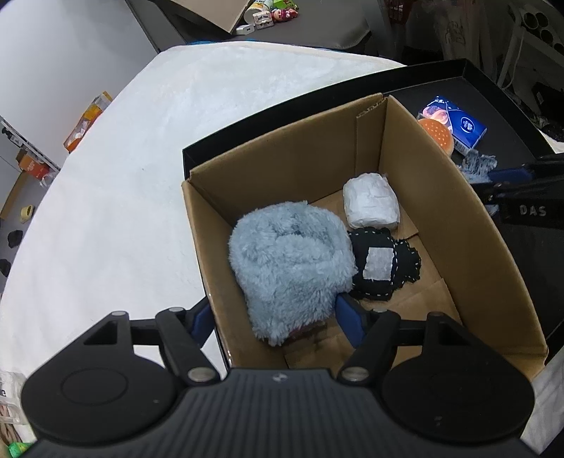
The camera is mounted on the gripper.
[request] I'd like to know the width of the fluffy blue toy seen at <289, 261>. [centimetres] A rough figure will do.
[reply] Just about 7 centimetres.
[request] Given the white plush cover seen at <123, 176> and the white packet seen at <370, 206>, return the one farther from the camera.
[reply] The white plush cover is further away.
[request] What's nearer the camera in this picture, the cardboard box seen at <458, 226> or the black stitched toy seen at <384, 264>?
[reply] I'd say the cardboard box.
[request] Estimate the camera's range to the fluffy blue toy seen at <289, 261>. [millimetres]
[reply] The fluffy blue toy seen at <289, 261> sits about 147 millimetres away.
